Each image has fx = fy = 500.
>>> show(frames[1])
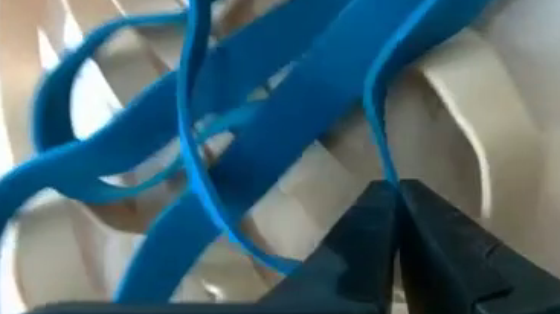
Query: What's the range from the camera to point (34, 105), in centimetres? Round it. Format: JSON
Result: {"result_cm": 14}
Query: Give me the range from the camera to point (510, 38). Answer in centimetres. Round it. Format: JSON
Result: {"result_cm": 11}
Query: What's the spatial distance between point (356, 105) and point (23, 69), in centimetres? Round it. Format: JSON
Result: {"result_cm": 11}
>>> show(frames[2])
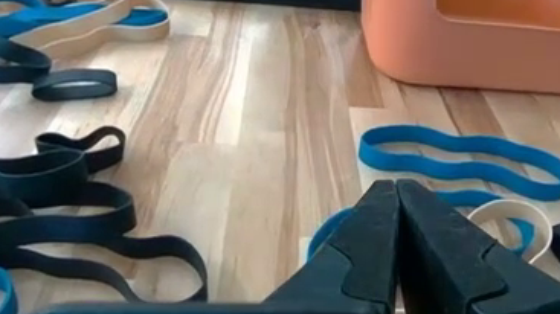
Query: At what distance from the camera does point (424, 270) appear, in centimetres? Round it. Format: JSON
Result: {"result_cm": 8}
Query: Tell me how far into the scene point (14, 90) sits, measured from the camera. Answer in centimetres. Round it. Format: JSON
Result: {"result_cm": 42}
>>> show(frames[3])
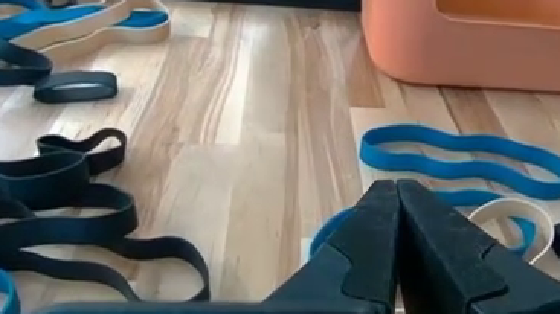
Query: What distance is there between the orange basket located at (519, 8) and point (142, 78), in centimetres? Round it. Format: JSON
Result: {"result_cm": 42}
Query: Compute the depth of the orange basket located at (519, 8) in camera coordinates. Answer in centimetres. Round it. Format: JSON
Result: {"result_cm": 54}
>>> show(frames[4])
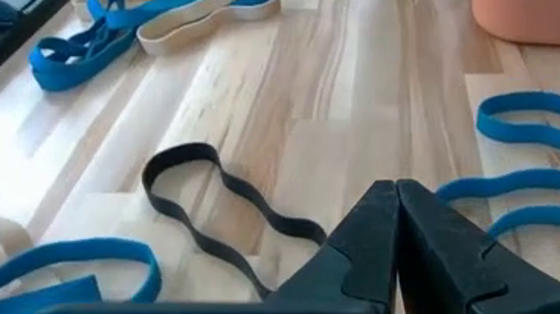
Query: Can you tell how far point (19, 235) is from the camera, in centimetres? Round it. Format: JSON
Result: {"result_cm": 31}
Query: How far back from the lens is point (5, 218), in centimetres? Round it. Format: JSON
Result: {"result_cm": 32}
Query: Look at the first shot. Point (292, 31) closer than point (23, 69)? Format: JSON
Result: {"result": true}
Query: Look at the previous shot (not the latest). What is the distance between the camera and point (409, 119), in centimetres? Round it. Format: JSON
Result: {"result_cm": 41}
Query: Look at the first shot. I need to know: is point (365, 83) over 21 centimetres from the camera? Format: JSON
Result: {"result": false}
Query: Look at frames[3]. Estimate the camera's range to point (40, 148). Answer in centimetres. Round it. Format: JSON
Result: {"result_cm": 34}
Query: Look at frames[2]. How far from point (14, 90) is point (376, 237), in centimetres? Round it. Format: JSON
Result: {"result_cm": 41}
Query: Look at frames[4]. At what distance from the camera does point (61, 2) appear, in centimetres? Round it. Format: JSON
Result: {"result_cm": 55}
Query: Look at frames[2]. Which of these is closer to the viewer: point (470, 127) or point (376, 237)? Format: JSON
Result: {"result": "point (376, 237)"}
